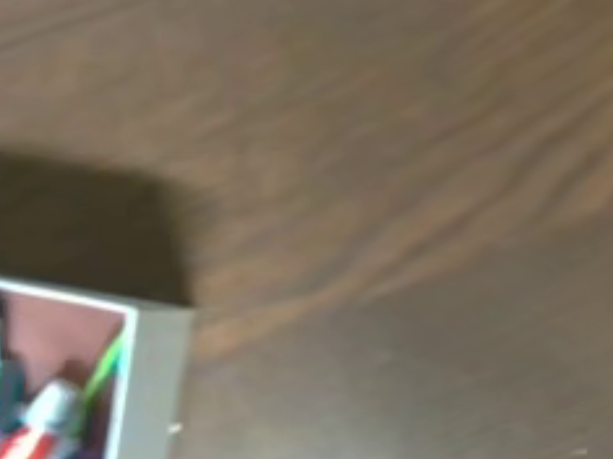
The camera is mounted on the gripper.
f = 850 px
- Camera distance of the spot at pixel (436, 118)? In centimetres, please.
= 44.6
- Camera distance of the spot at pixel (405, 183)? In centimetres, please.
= 44.6
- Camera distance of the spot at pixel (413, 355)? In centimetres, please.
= 43.6
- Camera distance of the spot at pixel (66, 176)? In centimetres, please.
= 47.5
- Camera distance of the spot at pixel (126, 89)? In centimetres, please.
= 47.4
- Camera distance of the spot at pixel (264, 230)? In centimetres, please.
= 45.5
